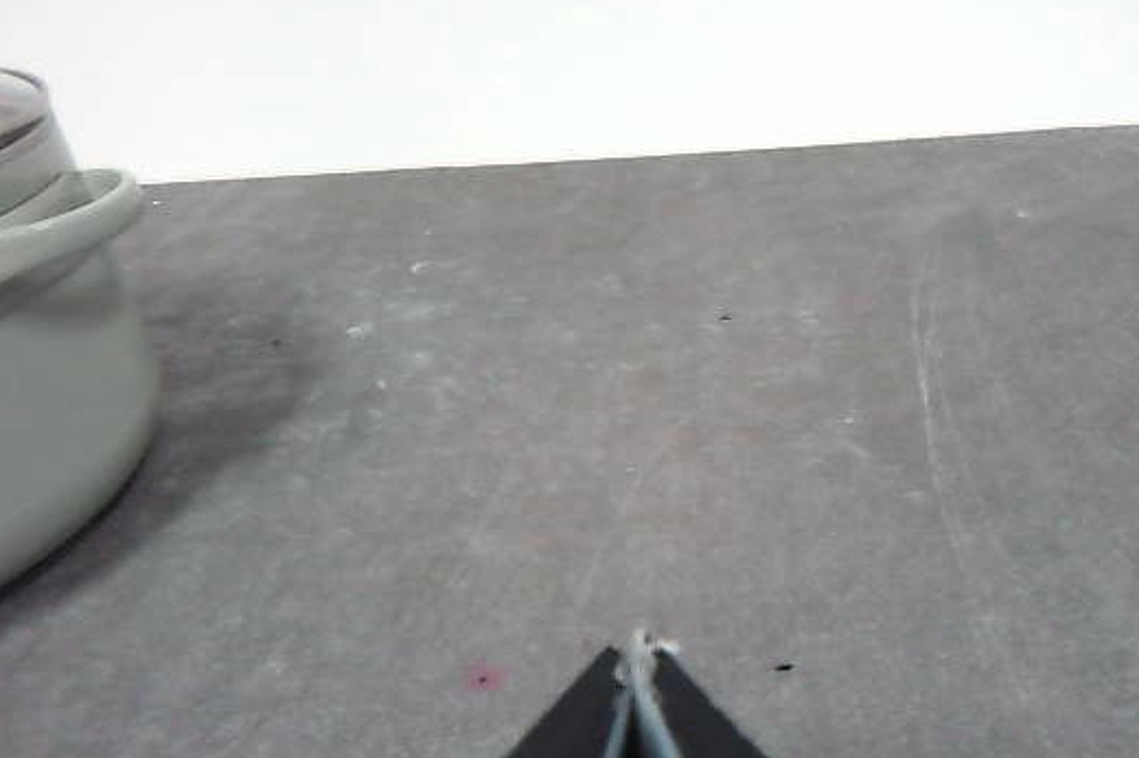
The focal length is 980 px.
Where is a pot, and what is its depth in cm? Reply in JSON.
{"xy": [14, 371], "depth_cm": 30.7}
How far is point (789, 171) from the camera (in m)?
0.688
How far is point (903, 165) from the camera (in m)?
0.683
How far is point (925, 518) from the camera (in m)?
0.349
